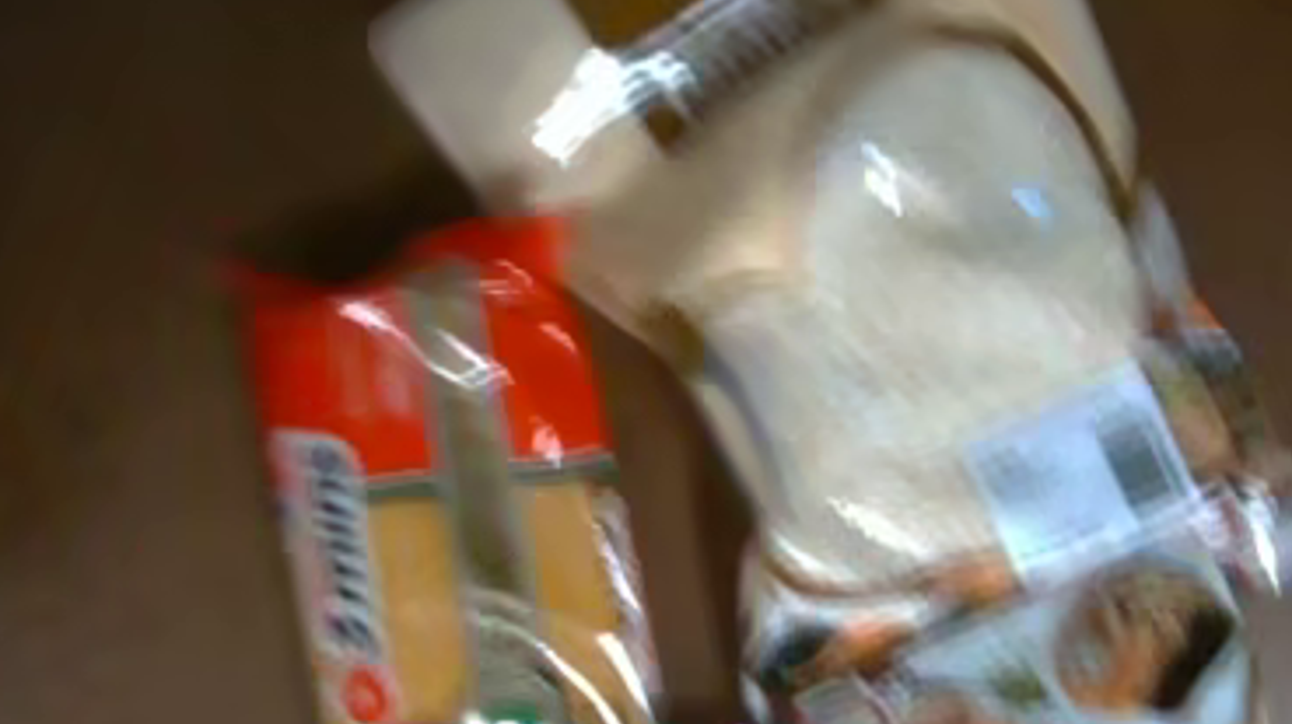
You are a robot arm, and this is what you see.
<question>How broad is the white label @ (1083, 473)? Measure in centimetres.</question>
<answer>about 4.9 centimetres</answer>
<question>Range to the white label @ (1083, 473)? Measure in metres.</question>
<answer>about 0.283 metres</answer>
